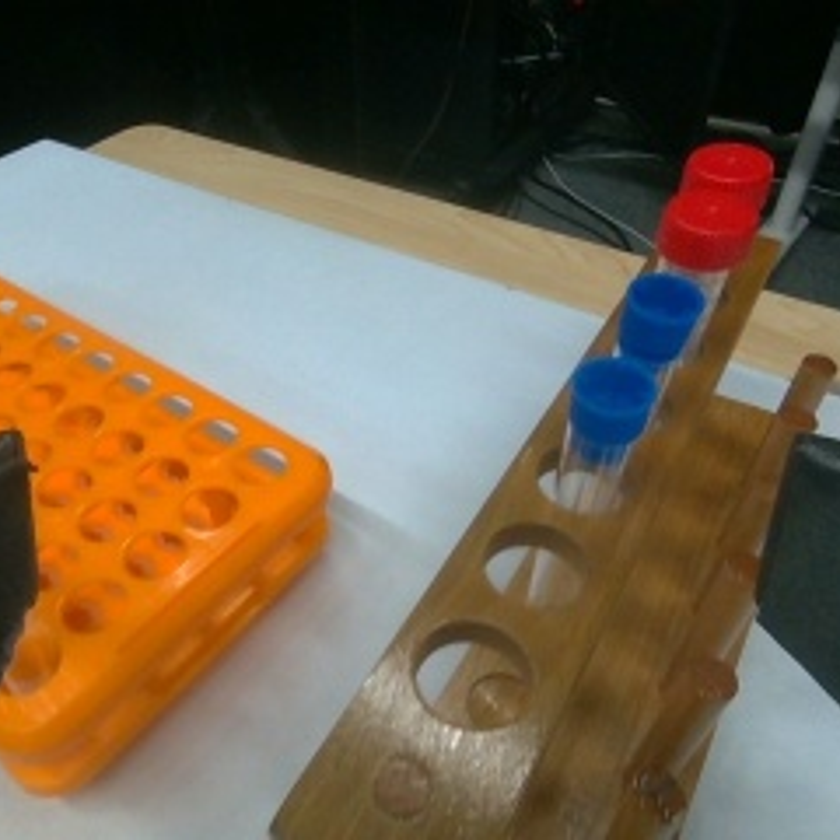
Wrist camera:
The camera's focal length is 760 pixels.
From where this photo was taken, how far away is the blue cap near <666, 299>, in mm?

Around 166 mm

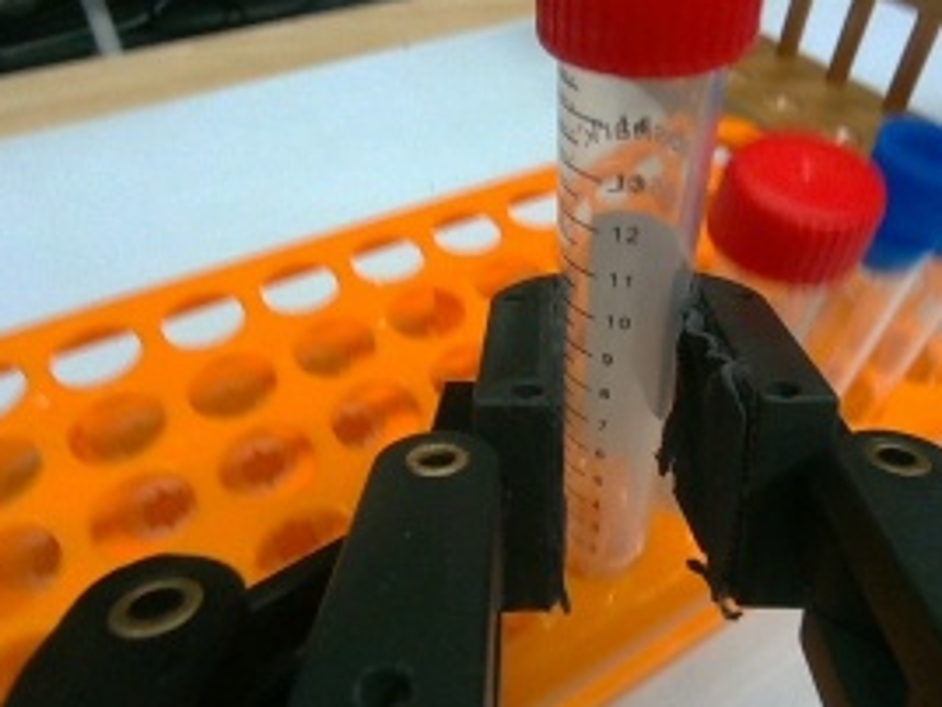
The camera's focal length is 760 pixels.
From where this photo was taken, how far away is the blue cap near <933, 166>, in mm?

Around 105 mm

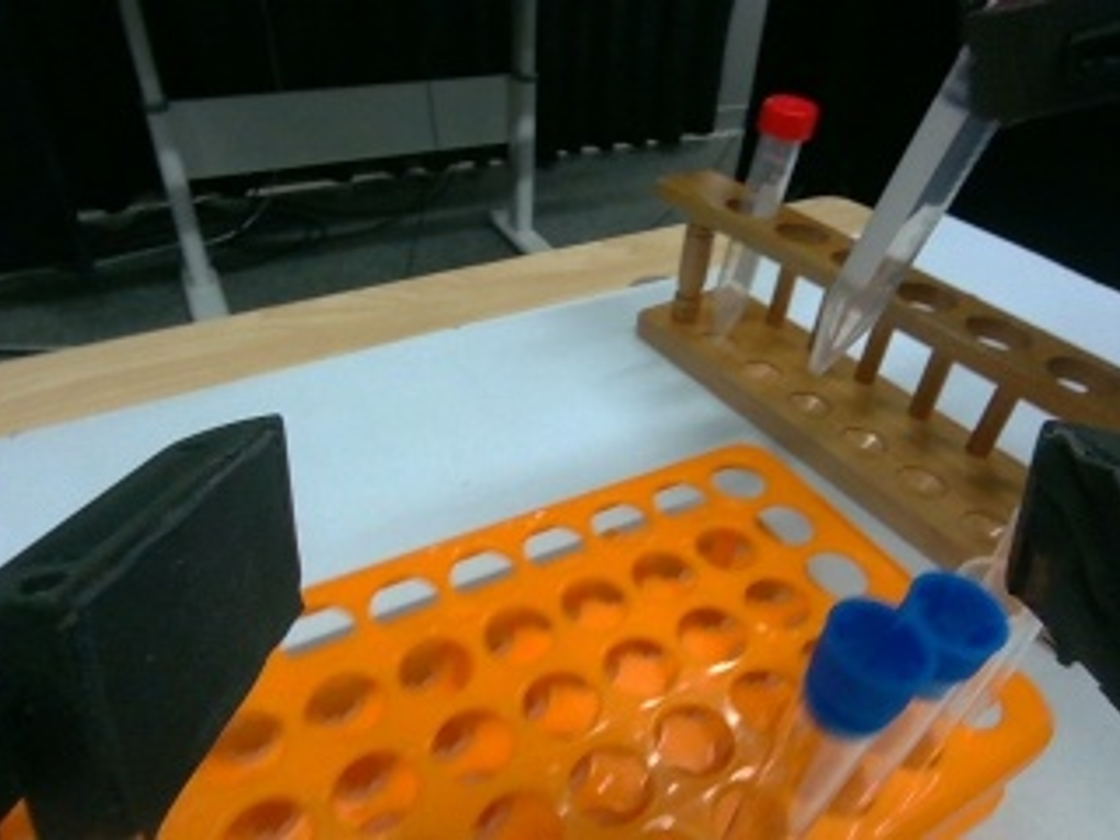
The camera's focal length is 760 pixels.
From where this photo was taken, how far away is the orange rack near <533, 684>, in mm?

Around 181 mm

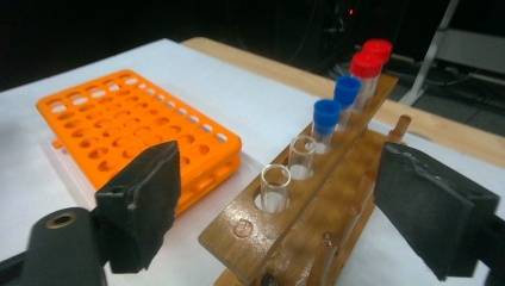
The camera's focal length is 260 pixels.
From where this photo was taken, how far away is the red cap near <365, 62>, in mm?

Around 182 mm

